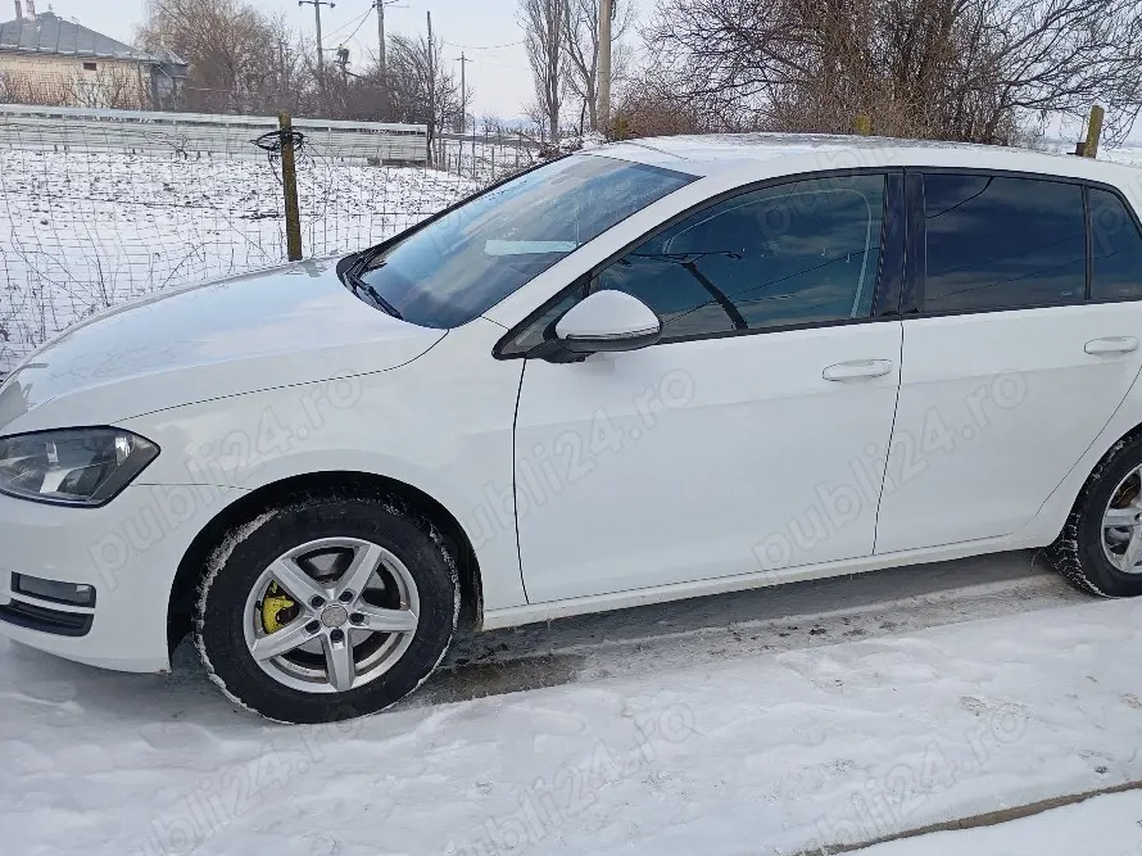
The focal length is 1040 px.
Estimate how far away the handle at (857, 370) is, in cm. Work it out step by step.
Edge pixels: (821, 373), (892, 367)
Actual size: about 19.6 cm
Size in pixels = sqrt((892 - 821)^2 + (373 - 367)^2) = 71 px
Distance from the camera = focal length * actual size / size in pixels = 1040 * 19.6 / 71 = 287.1 cm
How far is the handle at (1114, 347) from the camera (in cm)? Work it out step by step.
Edge pixels: (1083, 348), (1138, 343)
Actual size: about 16.6 cm
Size in pixels = sqrt((1138 - 1083)^2 + (348 - 343)^2) = 55 px
Distance from the camera = focal length * actual size / size in pixels = 1040 * 16.6 / 55 = 313.9 cm
